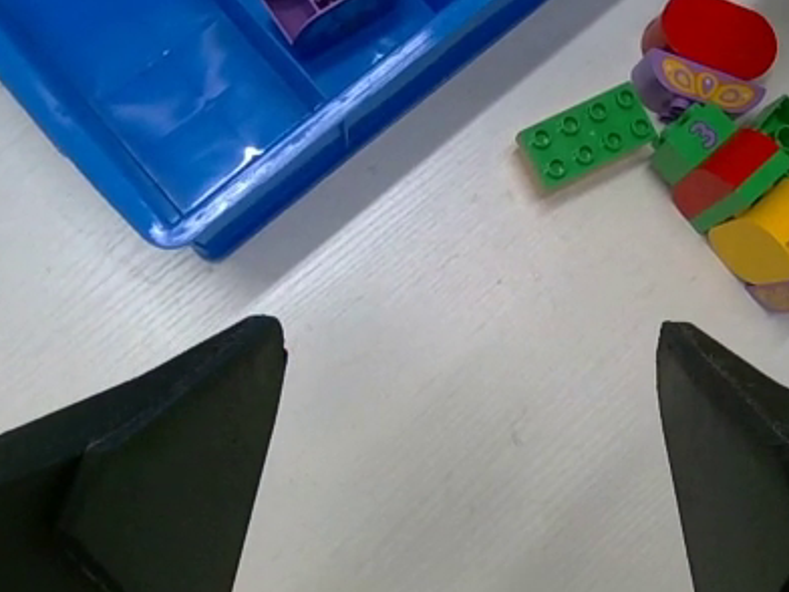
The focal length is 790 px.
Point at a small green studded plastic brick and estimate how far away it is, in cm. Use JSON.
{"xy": [604, 129], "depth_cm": 38.7}
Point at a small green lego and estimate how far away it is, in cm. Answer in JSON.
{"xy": [783, 121], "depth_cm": 40.0}
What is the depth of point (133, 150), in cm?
37.5
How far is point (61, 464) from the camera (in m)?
0.08
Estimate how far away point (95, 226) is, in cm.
37.3
